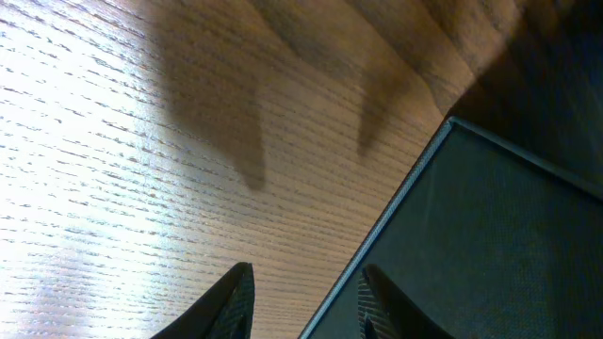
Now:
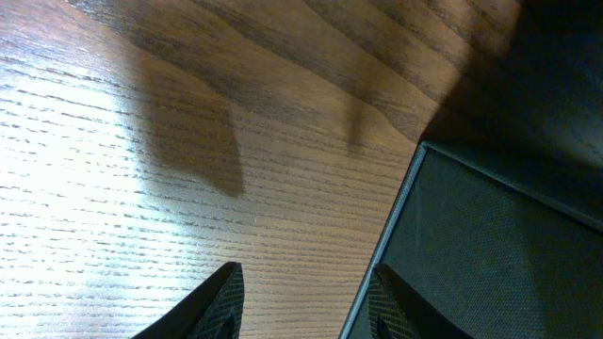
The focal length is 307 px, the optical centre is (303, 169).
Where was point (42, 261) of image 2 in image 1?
[45, 184]
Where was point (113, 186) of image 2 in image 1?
[137, 114]
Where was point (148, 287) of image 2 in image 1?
[153, 232]
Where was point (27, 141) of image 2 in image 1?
[50, 41]
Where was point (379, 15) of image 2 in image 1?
out of view
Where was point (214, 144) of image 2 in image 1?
[254, 87]
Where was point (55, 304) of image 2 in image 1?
[51, 234]
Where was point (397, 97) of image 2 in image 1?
[447, 74]
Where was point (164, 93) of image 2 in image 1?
[213, 16]
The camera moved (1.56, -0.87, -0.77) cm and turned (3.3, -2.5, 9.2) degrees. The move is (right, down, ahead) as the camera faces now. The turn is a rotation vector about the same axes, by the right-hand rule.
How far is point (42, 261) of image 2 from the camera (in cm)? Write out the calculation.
Match in image 1: (45, 184)
Lens distortion: small
With the camera's turn undone = (45, 184) rotated by (-3.3, 2.5, -9.2) degrees = (72, 240)
Disparity in x = 72 − 42 = 30 px
Pixels from centre = 72 − 303 = -231 px
Depth = (focal length × move right − pixels from centre × move ahead) / disparity = (307 × 1.56 − (-231) × (-0.77)) / 30 = (478.92 − 177.87) / 30 = 301.05 / 30 = 10.0 cm
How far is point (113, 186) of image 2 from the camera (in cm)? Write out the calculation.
Match in image 1: (137, 114)
Lens distortion: small
With the camera's turn undone = (137, 114) rotated by (-3.3, 2.5, -9.2) degrees = (150, 158)
Disparity in x = 150 − 113 = 37 px
Pixels from centre = 150 − 303 = -153 px
Depth = (focal length × move right − pixels from centre × move ahead) / disparity = (307 × 1.56 − (-153) × (-0.77)) / 37 = (478.92 − 117.81) / 37 = 361.11 / 37 = 9.8 cm
